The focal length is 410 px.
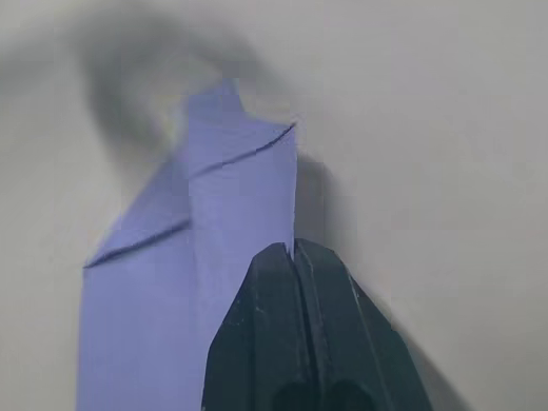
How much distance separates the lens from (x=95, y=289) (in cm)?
13.1

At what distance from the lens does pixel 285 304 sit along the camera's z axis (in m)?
0.07

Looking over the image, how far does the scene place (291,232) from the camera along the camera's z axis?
0.361 ft

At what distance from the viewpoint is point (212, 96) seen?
179mm

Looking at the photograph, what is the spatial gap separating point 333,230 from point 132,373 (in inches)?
2.61

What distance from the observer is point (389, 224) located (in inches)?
4.42

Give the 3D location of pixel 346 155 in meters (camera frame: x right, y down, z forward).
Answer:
(0.022, -0.016, 0.130)

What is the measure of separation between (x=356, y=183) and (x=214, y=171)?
4.7 cm

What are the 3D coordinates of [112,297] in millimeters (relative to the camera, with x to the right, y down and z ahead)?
(-51, 29, 127)

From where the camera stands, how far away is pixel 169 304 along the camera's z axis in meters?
0.12

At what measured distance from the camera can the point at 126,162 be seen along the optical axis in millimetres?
169

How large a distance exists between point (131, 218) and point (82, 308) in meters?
0.03

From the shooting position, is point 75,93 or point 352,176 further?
point 75,93

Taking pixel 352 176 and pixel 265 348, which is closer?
pixel 265 348

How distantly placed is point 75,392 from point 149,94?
138 millimetres

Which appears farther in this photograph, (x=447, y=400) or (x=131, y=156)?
(x=131, y=156)

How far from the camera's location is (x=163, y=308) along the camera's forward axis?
0.12m

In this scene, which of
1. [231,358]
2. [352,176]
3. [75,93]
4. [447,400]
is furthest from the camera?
[75,93]

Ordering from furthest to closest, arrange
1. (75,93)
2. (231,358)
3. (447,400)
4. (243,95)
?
1. (75,93)
2. (243,95)
3. (447,400)
4. (231,358)

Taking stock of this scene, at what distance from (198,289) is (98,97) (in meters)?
0.14

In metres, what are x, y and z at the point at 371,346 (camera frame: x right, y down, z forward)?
(0.015, 0.021, 0.063)

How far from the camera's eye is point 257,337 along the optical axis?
6.3 cm

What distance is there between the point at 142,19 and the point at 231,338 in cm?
24.3
